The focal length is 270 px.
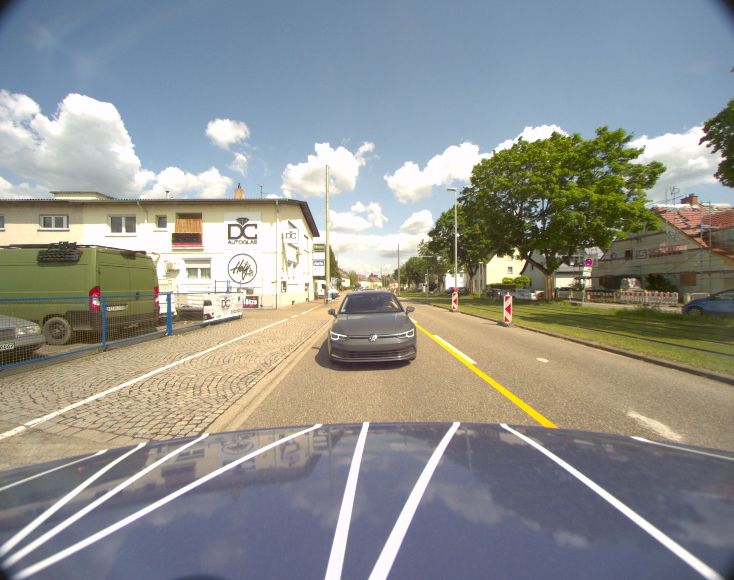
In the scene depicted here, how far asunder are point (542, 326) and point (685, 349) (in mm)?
4066

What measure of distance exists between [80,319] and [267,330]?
5.21 meters

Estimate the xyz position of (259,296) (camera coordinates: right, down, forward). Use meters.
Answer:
(-7.18, 0.47, 17.88)

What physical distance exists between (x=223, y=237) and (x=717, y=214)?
4335cm

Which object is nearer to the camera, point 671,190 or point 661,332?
point 661,332

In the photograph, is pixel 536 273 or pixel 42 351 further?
pixel 536 273

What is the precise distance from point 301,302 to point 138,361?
17.5 meters

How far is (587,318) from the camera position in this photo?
13998mm

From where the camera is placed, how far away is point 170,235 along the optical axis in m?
17.8

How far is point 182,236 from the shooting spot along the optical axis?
17.5 metres

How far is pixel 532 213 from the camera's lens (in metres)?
26.8

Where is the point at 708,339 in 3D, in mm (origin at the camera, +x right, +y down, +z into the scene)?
(10612, 1549, 8338)

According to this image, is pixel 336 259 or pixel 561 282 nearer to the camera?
pixel 561 282

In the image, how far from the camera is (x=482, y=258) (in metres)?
36.3

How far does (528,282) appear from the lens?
1724 inches

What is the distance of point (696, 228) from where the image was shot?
23.5 metres

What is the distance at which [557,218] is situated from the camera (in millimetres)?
19286

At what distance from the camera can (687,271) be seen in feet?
80.3

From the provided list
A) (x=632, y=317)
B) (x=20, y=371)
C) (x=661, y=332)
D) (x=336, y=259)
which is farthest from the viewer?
(x=336, y=259)

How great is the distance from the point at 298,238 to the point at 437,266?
40.5m

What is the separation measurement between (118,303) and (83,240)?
58.4 ft

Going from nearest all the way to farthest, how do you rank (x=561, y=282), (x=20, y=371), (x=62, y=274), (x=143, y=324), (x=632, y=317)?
(x=20, y=371)
(x=62, y=274)
(x=143, y=324)
(x=632, y=317)
(x=561, y=282)

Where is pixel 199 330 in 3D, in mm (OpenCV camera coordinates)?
(-6124, 1487, 9785)
